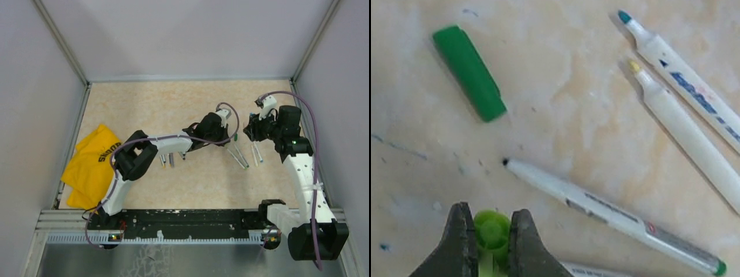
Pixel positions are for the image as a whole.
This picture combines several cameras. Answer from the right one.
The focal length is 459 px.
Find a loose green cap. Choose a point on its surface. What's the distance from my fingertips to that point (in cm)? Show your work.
Where the fingertips would meet: at (498, 220), depth ≈ 14.9 cm
Loose green cap: at (469, 73), depth ≈ 18.5 cm
Ahead = object depth − fingertip depth = 18.5 − 14.9 = 3.6 cm
Right of the fingertips ≈ -1.2 cm
Down from the fingertips ≈ -5.5 cm
Straight-line distance = √(ahead² + right² + down²) = √(3.6² + (-1.2)² + (-5.5)²) = 6.7 cm
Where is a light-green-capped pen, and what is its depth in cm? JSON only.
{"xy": [492, 257], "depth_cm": 12.4}
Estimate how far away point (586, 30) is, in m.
0.22
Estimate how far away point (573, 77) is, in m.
0.21
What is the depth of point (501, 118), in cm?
19.9
